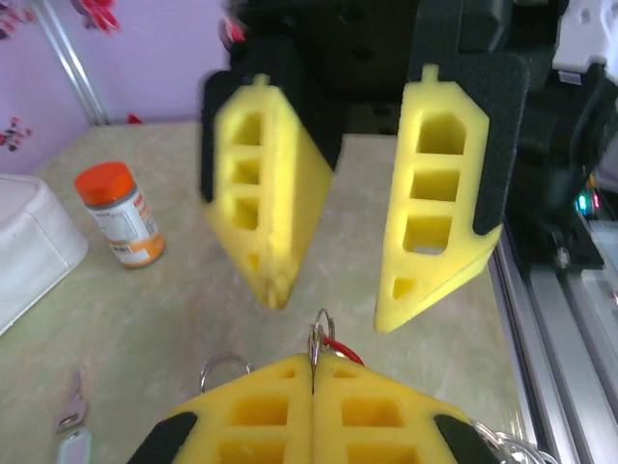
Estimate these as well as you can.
How far back from the lens is the surface at (x=25, y=244)?
roughly 37.7 cm

how far is the orange cap located at (x=104, y=182) from the surface at (x=99, y=333) in real life
roughly 14.5 cm

what depth is the orange cap located at (x=104, y=182) at
roughly 36.1 cm

please estimate depth for the bottle located at (x=126, y=232)
roughly 38.9 cm

Where along the depth axis is the surface at (x=283, y=362), counting from the camera?
roughly 8.4 cm

